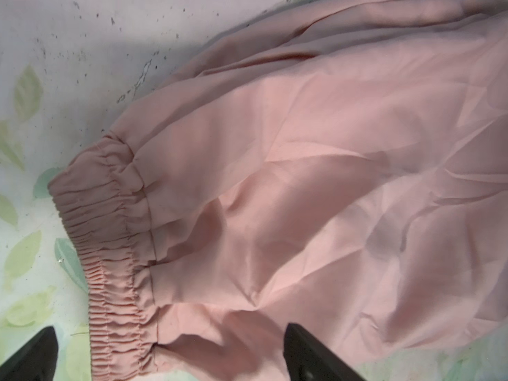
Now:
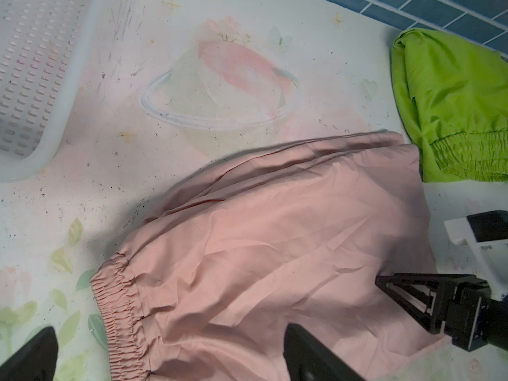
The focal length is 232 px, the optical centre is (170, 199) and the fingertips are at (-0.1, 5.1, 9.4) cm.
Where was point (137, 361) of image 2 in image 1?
[136, 328]
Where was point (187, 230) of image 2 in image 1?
[252, 104]
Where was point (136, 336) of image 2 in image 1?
[139, 293]
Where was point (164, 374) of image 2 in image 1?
[178, 352]
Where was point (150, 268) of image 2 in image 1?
[175, 171]
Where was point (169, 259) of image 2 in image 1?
[215, 156]
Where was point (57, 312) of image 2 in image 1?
[2, 230]
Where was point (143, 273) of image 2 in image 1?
[163, 179]
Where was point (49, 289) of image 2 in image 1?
out of view
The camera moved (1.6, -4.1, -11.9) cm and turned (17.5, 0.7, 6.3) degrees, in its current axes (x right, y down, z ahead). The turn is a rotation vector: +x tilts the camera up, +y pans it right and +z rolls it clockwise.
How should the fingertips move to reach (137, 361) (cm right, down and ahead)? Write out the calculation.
Match in image 1: (136, 328)
Lens distortion: small
Corrected for the turn = (136, 328) rotated by (-17.5, -0.7, -6.3) degrees = (146, 449)
Disparity in y = 449 − 361 = 88 px
Pixels from centre = 449 − 199 = 250 px
Depth = (focal length × move down − pixels from centre × move ahead) / disparity = (232 × (-4.1) − 250 × (-11.9)) / 88 = (-951.2 − (-2975)) / 88 = 2023.8 / 88 = 23.0 cm
Right of the camera ≈ -3.3 cm
Down from the camera ≈ 14.9 cm
Offset = (right, down, depth) − fingertips = (-3.3, 14.9, 23.0) − (-0.1, 5.1, 9.4) = (-3.2, 9.8, 13.6) cm
Would closing now pinch that exact spot? no
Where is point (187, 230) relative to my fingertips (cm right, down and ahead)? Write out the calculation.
Match in image 1: (252, 104)
Lens distortion: small, but non-square pixels can throw off triangulation
Depth ≈ 25.7 cm
Right of the camera ≈ 2.0 cm
Down from the camera ≈ 3.2 cm
Offset = (right, down, depth) − fingertips = (2.0, 3.2, 25.7) − (-0.1, 5.1, 9.4) = (2.1, -1.9, 16.3) cm
Would closing now pinch that exact spot? no
